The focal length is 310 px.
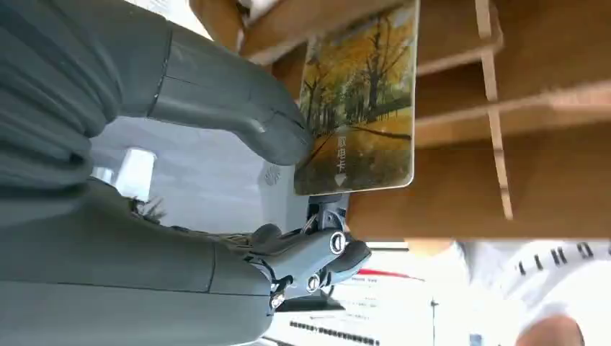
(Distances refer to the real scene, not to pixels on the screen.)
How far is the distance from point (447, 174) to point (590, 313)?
74.2 cm

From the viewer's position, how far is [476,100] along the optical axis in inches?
5.28

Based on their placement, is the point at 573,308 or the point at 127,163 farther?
the point at 127,163

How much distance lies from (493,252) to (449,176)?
63.6 centimetres

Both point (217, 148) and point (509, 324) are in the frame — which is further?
point (217, 148)

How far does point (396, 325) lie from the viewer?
5.149 metres

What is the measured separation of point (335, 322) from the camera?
18.717ft

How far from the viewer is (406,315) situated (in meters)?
5.105

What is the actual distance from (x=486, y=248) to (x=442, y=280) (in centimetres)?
12.8

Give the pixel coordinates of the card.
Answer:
(359,108)

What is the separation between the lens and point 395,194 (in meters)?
0.225

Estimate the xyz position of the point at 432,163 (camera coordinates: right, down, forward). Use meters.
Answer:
(0.087, -0.008, 0.215)

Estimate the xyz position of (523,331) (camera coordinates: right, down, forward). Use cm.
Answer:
(47.6, 34.4, 67.6)

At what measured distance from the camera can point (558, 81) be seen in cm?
11.6

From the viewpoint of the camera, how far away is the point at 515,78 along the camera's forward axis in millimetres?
126

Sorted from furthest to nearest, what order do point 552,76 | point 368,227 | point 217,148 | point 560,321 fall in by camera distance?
1. point 217,148
2. point 560,321
3. point 368,227
4. point 552,76

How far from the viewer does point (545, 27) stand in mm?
125

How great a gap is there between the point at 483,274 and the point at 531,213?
0.643 meters
